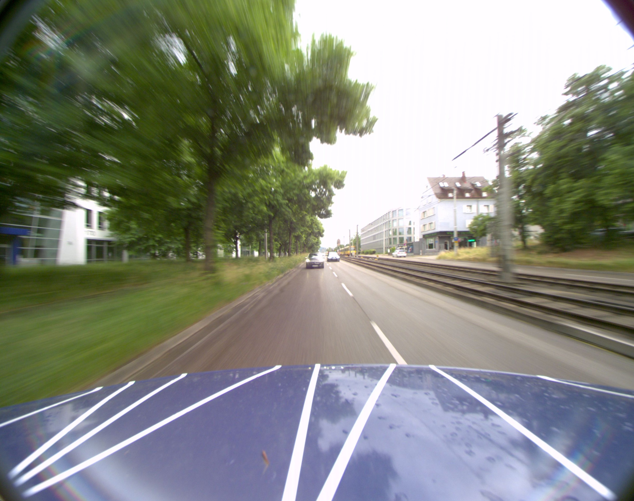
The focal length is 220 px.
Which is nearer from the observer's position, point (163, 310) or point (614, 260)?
point (163, 310)

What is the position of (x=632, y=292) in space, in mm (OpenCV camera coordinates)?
(10745, 1352, 7608)

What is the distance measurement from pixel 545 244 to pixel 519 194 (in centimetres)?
574

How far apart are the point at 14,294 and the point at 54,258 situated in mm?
26862

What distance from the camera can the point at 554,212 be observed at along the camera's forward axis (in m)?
18.6

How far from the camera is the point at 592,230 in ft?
55.9

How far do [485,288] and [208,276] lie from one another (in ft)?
33.7

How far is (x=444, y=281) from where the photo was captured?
11.3 metres

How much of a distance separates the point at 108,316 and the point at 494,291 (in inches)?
441

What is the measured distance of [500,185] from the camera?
31.6ft

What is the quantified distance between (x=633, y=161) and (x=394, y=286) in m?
20.8

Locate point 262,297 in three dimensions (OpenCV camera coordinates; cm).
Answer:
(-203, 164, 816)

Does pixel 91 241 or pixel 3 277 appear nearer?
pixel 3 277

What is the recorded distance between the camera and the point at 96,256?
26.1 m

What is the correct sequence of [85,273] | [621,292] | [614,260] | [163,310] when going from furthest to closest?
1. [614,260]
2. [85,273]
3. [621,292]
4. [163,310]

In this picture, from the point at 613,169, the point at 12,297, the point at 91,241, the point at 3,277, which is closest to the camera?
the point at 12,297

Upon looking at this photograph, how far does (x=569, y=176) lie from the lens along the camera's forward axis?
18.5 m

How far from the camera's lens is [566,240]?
19655mm

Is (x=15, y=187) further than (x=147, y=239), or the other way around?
(x=147, y=239)

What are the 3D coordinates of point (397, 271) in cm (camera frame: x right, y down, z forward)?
(607, 140, 1704)

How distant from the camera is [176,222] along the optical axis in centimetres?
1784

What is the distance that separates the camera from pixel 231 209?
16.5m

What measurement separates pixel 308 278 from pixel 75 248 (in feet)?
90.8
